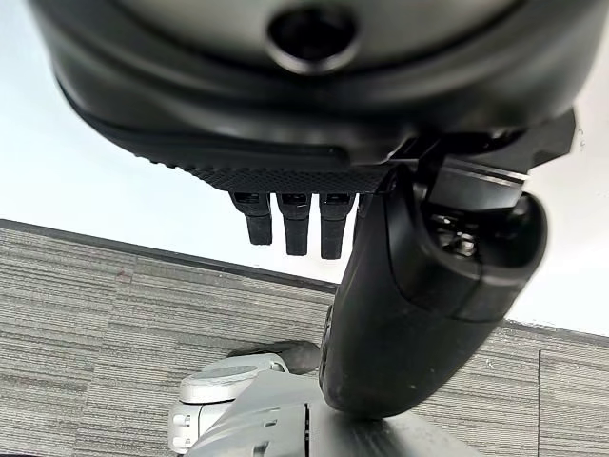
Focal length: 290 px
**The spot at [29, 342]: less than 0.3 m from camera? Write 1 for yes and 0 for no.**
0

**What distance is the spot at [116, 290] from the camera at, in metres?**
0.55 m or so.

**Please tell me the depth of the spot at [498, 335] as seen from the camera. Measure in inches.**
About 27 in from the camera.

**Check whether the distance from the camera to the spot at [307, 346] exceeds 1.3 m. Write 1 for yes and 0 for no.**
0

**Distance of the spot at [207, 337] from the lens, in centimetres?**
Its depth is about 56 cm.

